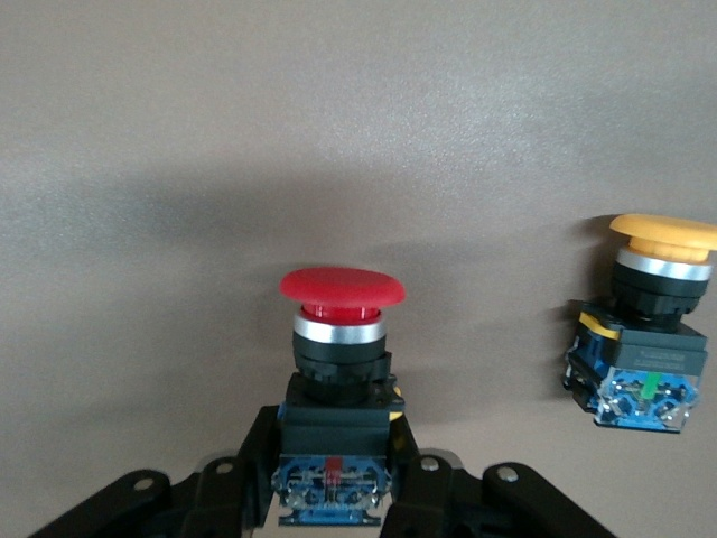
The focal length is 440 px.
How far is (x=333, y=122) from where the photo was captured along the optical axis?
15.9 cm

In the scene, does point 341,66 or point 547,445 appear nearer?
point 341,66

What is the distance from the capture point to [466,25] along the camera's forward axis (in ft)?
0.50

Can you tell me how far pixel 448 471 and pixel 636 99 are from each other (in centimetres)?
14.7

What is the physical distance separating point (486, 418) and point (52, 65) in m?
0.22

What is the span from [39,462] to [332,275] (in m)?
0.16

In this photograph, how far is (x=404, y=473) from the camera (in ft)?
0.38

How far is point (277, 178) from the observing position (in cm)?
16.3

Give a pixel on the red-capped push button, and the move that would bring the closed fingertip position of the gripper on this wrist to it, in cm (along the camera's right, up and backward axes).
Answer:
(340,371), offset (0.5, 3.0, 3.6)

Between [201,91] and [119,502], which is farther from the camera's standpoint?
[201,91]

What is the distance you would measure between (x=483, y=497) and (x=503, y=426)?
8.8 cm

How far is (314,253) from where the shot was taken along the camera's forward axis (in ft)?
0.56

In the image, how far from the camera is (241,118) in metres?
0.16

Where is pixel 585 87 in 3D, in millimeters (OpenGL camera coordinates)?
(82, 67, -157)

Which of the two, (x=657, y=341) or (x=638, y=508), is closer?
(x=657, y=341)

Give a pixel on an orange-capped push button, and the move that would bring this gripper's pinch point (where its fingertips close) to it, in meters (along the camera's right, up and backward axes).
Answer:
(643, 336), offset (0.109, 0.037, 0.014)

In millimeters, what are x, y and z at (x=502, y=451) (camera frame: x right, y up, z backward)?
(62, -79, -190)

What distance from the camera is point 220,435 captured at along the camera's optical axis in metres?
0.19

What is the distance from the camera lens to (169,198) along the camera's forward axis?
0.539ft
